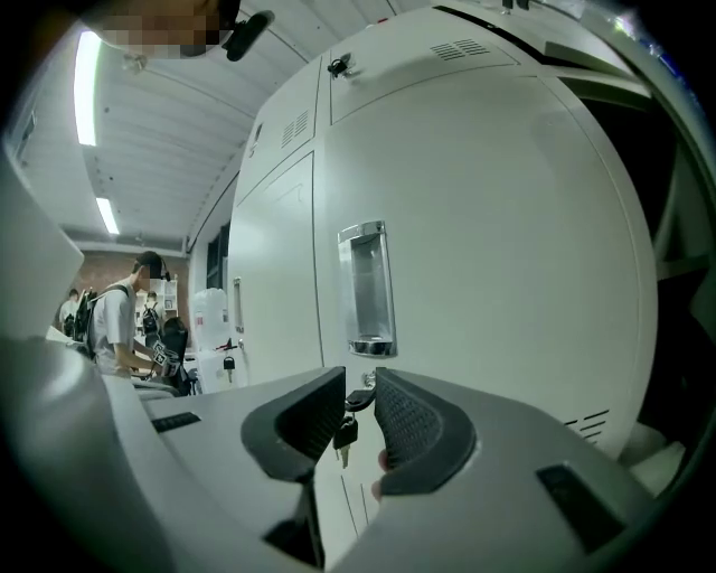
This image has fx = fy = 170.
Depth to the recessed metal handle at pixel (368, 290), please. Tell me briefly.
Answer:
5.6 in or so.
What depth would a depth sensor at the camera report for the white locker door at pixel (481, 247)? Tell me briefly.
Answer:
Approximately 3.9 in.
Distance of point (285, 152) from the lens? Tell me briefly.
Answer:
Somewhere near 9.0 in.
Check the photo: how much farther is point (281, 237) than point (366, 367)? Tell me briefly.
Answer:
About 2.8 in.
